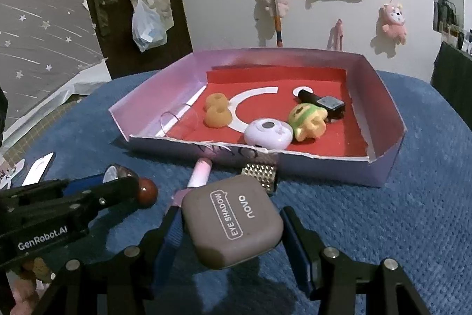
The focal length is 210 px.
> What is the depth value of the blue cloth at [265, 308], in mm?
~118mm
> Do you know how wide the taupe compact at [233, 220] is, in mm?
~46mm
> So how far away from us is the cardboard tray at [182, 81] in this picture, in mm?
~368mm
